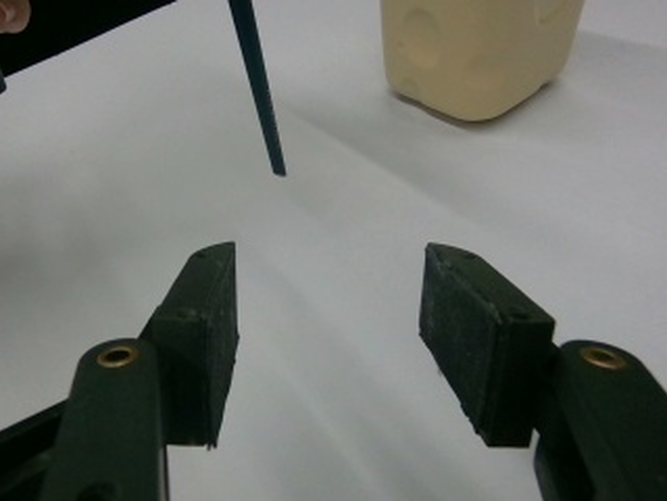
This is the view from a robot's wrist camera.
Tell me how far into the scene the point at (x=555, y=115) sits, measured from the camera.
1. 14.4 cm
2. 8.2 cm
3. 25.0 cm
3.
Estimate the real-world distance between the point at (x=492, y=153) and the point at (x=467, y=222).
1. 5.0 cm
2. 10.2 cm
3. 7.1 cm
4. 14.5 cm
1.
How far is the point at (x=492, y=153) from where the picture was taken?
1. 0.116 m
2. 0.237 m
2.
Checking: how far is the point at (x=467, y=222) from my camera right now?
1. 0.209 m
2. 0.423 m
1.
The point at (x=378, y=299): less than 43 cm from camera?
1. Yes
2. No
1.
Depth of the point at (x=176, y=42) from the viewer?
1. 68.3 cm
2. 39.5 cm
2.
